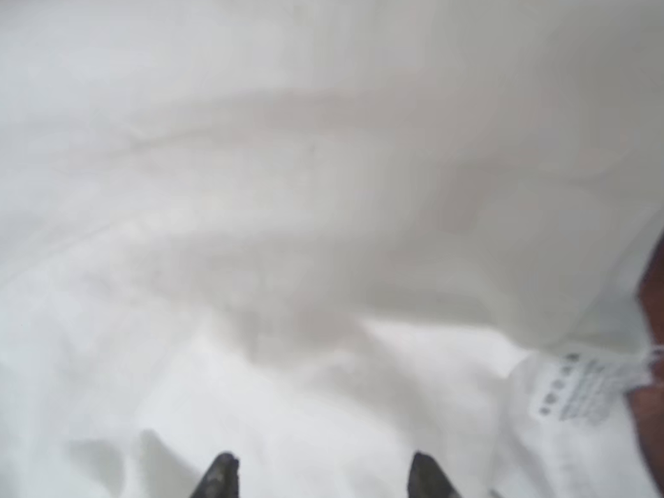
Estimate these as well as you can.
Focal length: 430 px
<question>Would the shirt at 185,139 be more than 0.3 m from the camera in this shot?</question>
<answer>No</answer>
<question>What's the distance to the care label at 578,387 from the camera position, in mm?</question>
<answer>143 mm</answer>
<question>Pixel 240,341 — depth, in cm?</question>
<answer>13.9 cm</answer>
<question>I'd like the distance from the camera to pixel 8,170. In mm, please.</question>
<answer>126 mm</answer>
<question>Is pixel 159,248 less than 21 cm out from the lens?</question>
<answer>Yes</answer>
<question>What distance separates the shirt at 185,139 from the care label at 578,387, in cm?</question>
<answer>14.2 cm</answer>
